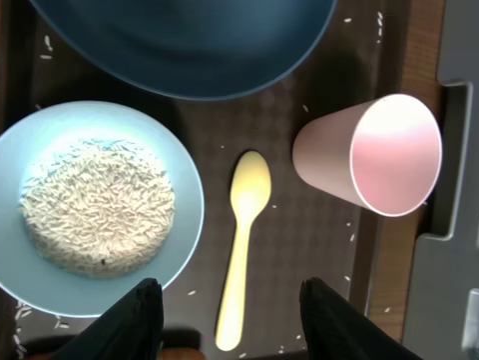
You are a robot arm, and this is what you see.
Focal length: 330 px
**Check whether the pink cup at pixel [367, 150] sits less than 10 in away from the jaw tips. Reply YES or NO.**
YES

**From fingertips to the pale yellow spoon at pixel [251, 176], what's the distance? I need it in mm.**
161 mm

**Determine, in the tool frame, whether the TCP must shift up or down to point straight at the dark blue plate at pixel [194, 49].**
Up

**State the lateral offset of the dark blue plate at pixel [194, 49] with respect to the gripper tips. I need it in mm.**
Left 24 mm

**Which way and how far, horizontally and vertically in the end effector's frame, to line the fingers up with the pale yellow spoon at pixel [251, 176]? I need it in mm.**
Right 18 mm and down 35 mm

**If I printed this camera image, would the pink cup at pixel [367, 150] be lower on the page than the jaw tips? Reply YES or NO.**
NO

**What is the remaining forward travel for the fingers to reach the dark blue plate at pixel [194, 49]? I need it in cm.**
17.7 cm

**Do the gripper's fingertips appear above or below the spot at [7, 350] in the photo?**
Above

